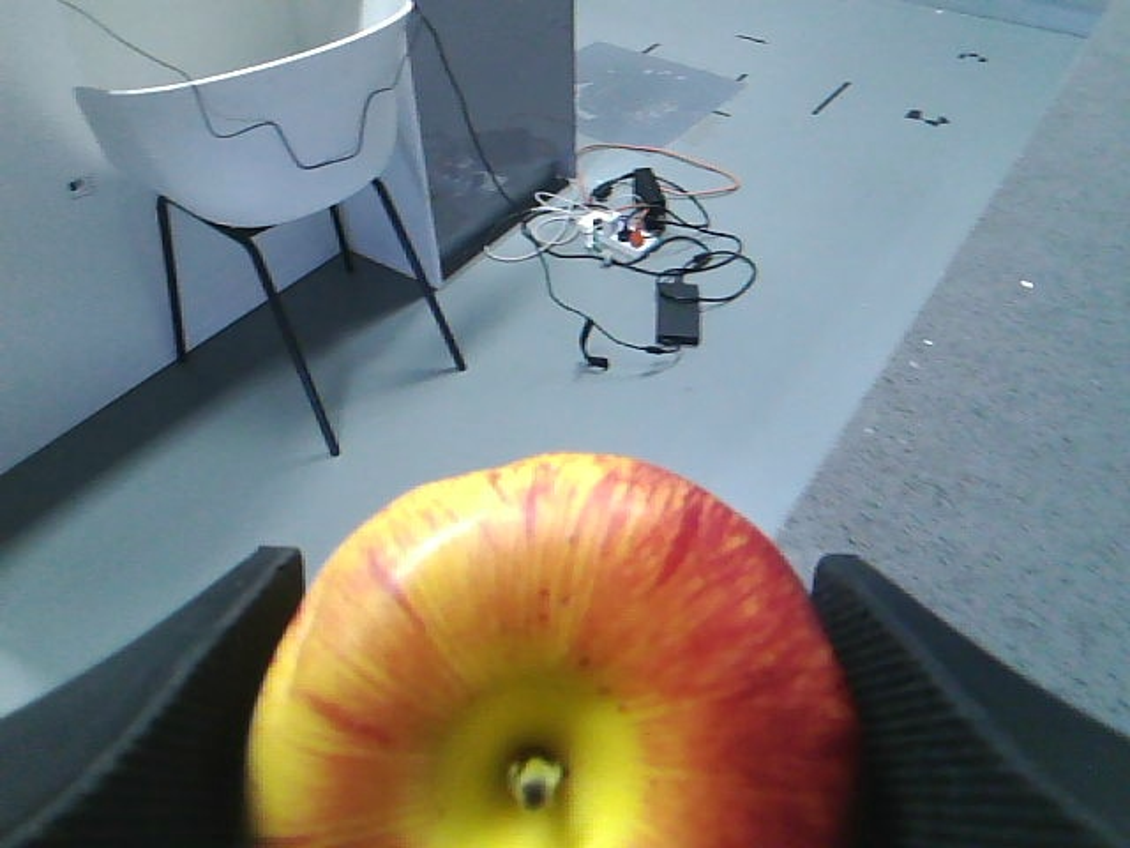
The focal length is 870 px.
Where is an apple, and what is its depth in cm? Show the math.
Location: (555, 652)
Edge pixels: (278, 651), (830, 651)
Size in the image = 830 - 278 = 552 px
Real size ~ 6.0 cm
Depth = focal length * real size / size in the image = 870 * 6.0 / 552 = 9.5 cm
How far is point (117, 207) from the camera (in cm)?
169.6
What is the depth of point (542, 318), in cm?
206.6
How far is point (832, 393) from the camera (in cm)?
187.0
